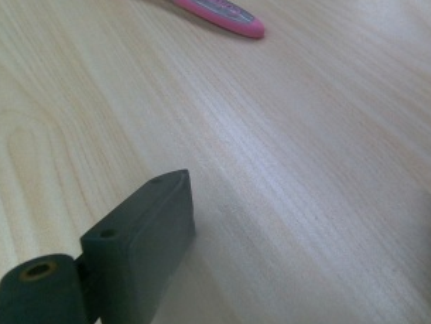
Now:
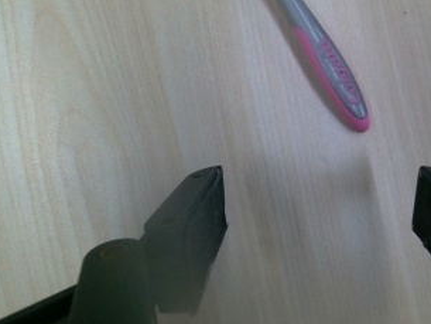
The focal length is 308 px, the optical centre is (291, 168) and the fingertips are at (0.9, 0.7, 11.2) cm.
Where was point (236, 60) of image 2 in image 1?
[141, 34]
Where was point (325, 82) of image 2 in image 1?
[210, 14]
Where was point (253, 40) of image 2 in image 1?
[153, 22]
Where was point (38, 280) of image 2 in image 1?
out of view
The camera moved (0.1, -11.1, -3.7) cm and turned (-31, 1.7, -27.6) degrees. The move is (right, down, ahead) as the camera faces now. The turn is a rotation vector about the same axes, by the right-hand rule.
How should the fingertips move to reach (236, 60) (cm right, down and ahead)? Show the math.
In image 1: (141, 34)
Lens distortion: small
Corrected for the turn = (141, 34) rotated by (31, -1.7, 27.6) degrees = (216, -390)
Disparity in y = -390 - 60 = -450 px
Pixels from centre = -390 - 168 = -558 px
Depth = (focal length * move down - pixels from centre * move ahead) / disparity = (308 * (-11.1) - (-558) * (-3.7)) / (-450) = (-3418.8 - 2064.6) / (-450) = -5483.4 / (-450) = 12.2 cm
Right of the camera = (x - centre x) * depth / focal length = (236 - 291) * 12.2 / 308 = -2.2 cm
Down from the camera = (y - centre y) * depth / focal length = (60 - 168) * 12.2 / 308 = -4.3 cm
From the fingertips = (right, down, depth) - fingertips = (-2.2, -4.3, 12.2) - (0.9, 0.7, 11.2) = (-3.1, -5.0, 1.0) cm
Between the fingers? no
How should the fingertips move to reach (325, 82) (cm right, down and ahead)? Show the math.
In image 1: (210, 14)
Lens distortion: small
Corrected for the turn = (210, 14) rotated by (31, -1.7, 27.6) degrees = (338, -362)
Disparity in y = -362 - 82 = -444 px
Pixels from centre = -362 - 168 = -530 px
Depth = (focal length * move down - pixels from centre * move ahead) / disparity = (308 * (-11.1) - (-530) * (-3.7)) / (-444) = (-3418.8 - 1961) / (-444) = -5379.8 / (-444) = 12.1 cm
Right of the camera = (x - centre x) * depth / focal length = (325 - 291) * 12.1 / 308 = 1.3 cm
Down from the camera = (y - centre y) * depth / focal length = (82 - 168) * 12.1 / 308 = -3.4 cm
From the fingertips = (right, down, depth) - fingertips = (1.3, -3.4, 12.1) - (0.9, 0.7, 11.2) = (0.4, -4.1, 0.9) cm
Between the fingers? no
